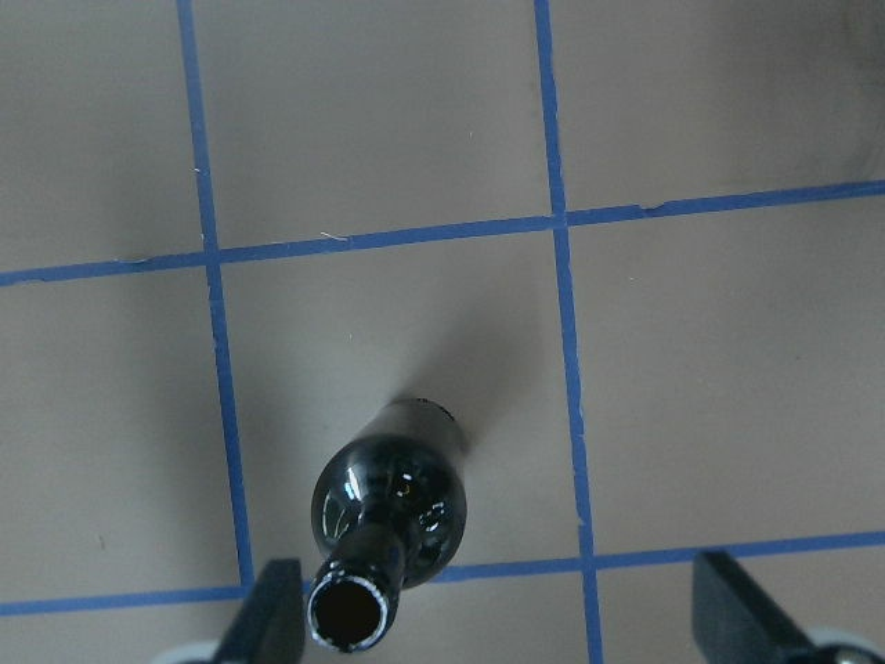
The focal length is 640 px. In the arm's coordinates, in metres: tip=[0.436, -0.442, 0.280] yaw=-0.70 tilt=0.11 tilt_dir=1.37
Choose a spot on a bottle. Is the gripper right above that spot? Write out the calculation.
Bottle: pixel (389, 508)
Spot straight below the gripper: (485, 416)
Gap right in the picture ≈ -0.042 m
Gap up in the picture ≈ -0.014 m
Picture right, in the arm's axes = (cos(yaw), sin(yaw)) = (cos(-0.70), sin(-0.70)) = (0.765, -0.644)
Picture up, in the arm's axes = (-sin(yaw), cos(yaw)) = (0.644, 0.765)
Move = gap right × picture right + gap up × picture up = -0.042 × (0.765, -0.644) + (-0.014) × (0.644, 0.765) = (-0.041, 0.016) m
New position = tip + move = (0.436, -0.442) + (-0.041, 0.016) = (0.395, -0.426) m
Length of the move = √((-0.041)² + 0.016²) = 0.044 m
Lined up (within 0.02 m)? 0.044 ≥ 0.02, so no
